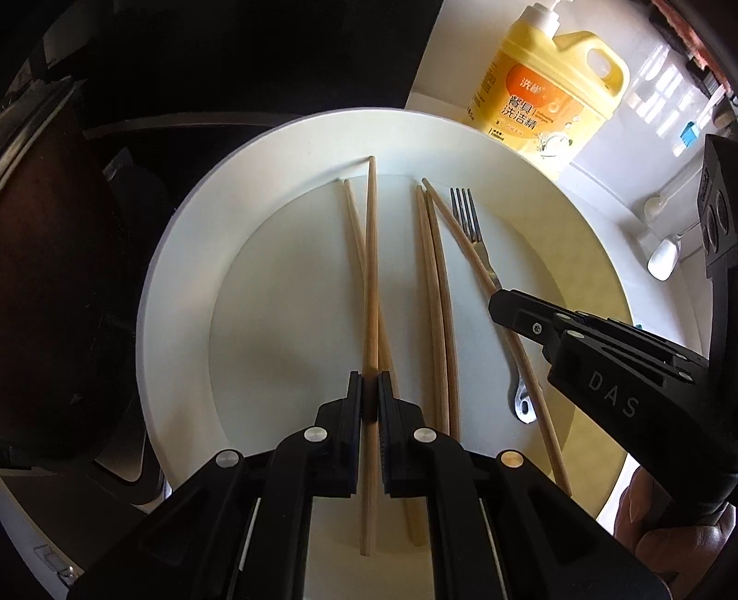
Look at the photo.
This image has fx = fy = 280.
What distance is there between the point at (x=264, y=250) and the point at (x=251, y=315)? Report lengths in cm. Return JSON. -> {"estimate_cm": 4.2}
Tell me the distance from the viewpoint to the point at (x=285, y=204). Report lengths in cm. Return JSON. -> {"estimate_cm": 17.6}
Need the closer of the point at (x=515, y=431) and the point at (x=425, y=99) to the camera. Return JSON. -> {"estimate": "point at (x=515, y=431)"}
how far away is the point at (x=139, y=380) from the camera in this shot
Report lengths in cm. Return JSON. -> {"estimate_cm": 7.2}
